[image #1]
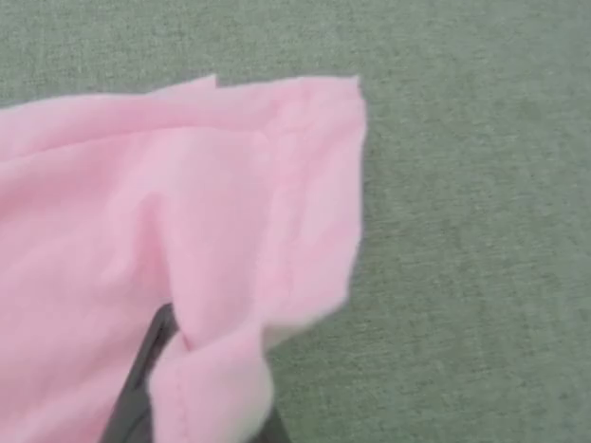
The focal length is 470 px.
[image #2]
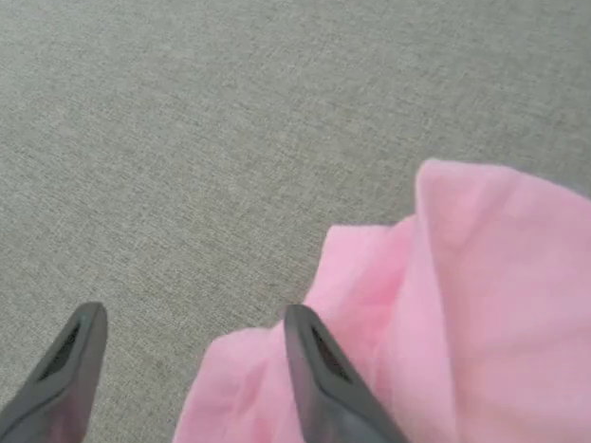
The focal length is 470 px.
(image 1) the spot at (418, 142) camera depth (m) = 0.155
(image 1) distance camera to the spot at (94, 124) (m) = 0.122
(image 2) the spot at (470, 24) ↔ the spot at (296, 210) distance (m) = 0.124
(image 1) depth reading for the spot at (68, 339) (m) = 0.101
